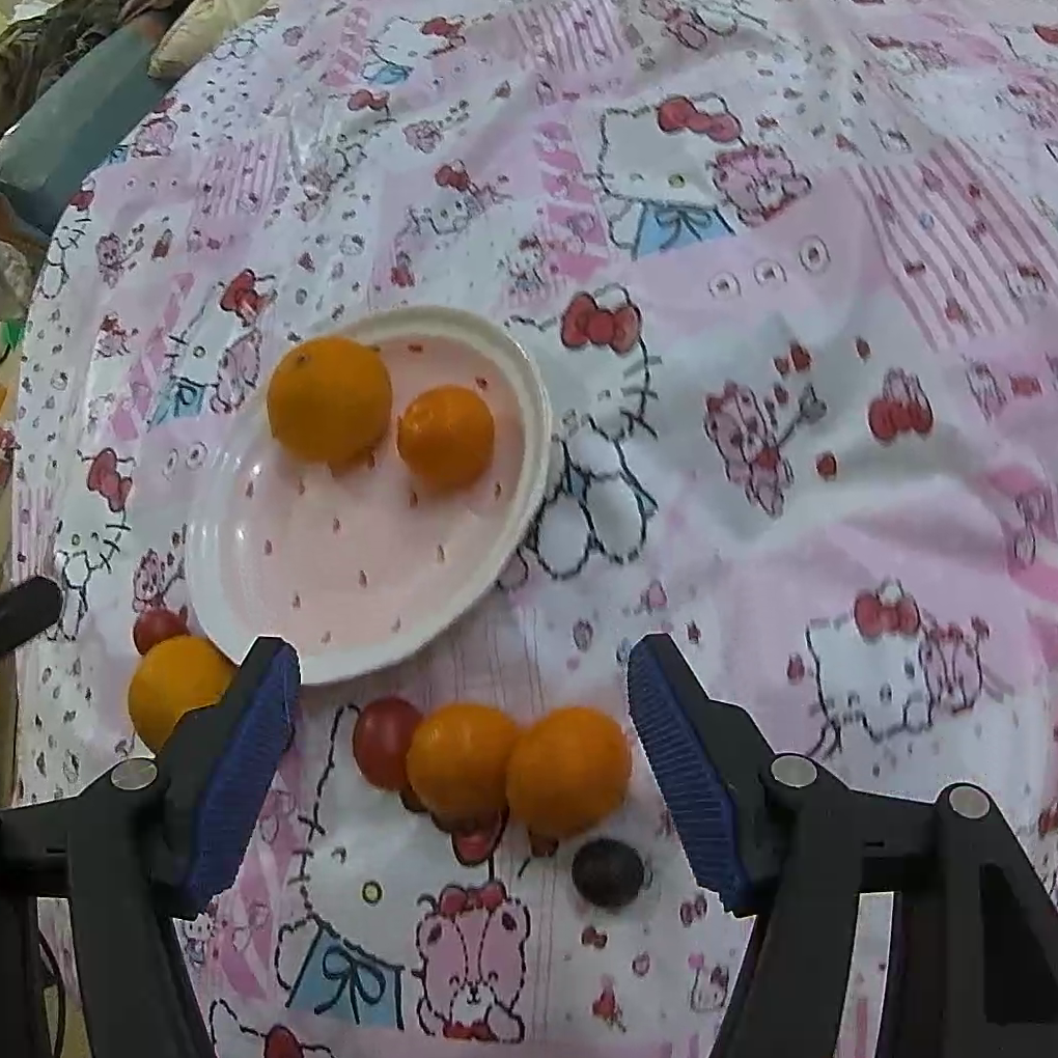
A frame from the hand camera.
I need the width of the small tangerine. 0.044 meters
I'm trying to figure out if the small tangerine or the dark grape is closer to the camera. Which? The dark grape
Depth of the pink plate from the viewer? 0.285 meters
